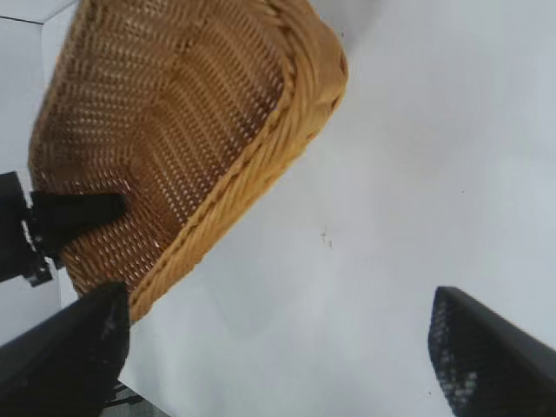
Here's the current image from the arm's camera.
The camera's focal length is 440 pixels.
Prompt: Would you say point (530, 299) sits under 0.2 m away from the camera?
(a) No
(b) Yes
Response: a

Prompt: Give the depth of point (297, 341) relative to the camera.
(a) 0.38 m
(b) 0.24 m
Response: a

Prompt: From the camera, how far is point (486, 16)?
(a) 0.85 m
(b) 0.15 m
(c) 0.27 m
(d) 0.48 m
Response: c

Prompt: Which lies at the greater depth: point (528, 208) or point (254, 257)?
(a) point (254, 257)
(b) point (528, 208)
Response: a

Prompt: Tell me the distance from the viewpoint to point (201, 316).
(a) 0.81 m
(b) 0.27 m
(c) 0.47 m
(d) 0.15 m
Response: c

